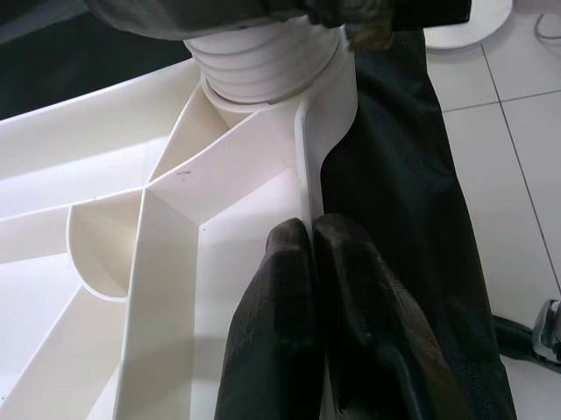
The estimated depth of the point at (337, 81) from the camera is 4.4 inches.
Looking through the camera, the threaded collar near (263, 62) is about 3.7 inches away.
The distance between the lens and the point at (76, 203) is 5.2 inches.
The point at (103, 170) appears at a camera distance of 7.0 inches.
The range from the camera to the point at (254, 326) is 2.4 inches.
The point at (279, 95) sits 4.2 inches from the camera.
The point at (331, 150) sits 5.1 inches from the camera.
